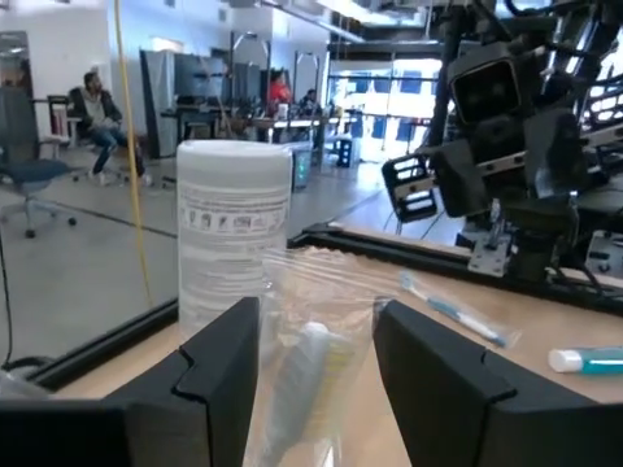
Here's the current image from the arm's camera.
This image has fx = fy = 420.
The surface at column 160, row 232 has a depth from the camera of 326.4 centimetres.
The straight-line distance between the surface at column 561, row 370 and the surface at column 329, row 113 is 511.5 centimetres.
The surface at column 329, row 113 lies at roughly 530.2 centimetres from the camera.
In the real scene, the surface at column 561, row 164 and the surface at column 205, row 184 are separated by 26.2 centimetres, point to point.
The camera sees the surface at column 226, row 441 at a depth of 6.8 centimetres.
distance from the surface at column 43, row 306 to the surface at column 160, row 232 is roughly 129.5 centimetres
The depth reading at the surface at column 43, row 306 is 203.8 centimetres.
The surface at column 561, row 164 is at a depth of 29.9 centimetres.
